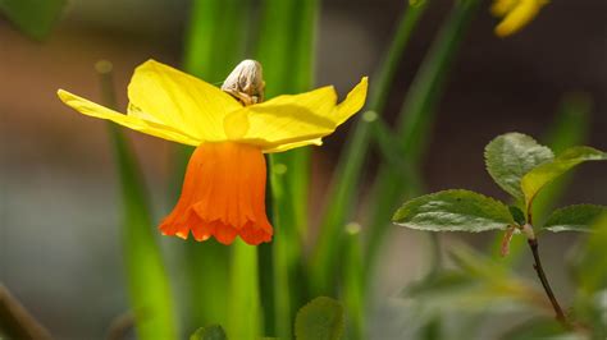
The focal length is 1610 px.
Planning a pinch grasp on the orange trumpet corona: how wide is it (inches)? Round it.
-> 1 inch
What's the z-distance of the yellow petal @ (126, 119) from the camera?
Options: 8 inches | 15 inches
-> 15 inches
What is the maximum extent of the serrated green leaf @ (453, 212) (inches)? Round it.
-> 1 inch
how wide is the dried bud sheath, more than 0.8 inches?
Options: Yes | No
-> No
